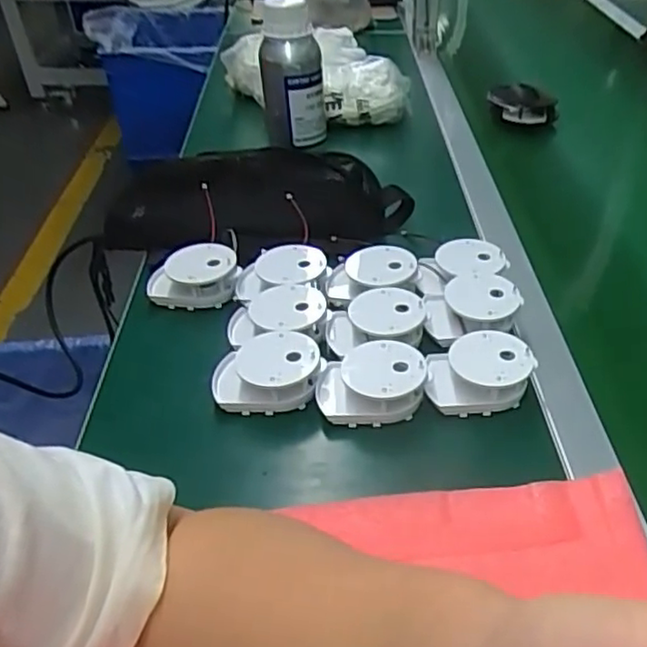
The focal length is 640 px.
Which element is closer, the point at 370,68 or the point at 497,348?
the point at 497,348

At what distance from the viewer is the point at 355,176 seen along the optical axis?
2.265 ft

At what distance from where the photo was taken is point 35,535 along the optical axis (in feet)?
0.813

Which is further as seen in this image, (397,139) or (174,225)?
(397,139)

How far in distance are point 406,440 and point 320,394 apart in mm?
76

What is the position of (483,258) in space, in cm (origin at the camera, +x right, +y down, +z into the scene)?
(14.9, -5.9, 59.0)

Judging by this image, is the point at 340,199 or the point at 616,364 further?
the point at 616,364

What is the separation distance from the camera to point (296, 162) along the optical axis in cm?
68.2

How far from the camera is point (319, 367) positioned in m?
0.497

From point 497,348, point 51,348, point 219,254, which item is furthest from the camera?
point 51,348

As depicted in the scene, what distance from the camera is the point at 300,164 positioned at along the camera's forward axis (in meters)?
0.681

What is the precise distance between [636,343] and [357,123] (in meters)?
0.552

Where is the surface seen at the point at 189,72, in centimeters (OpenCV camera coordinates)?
(-36.3, -69.0, 191.1)

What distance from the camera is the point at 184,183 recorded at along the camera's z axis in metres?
0.695

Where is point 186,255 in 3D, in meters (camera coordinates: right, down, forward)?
(-0.125, -0.061, 0.622)

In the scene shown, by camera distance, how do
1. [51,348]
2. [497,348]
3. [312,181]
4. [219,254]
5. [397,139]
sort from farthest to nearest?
[397,139] > [51,348] > [312,181] > [219,254] > [497,348]

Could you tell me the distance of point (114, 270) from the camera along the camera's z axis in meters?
0.719

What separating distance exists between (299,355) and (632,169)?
0.689 m

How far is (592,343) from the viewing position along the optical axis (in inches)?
40.70

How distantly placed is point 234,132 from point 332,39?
208 mm

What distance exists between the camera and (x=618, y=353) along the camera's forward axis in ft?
3.340

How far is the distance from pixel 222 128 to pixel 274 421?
721mm

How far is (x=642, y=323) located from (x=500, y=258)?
0.520 metres
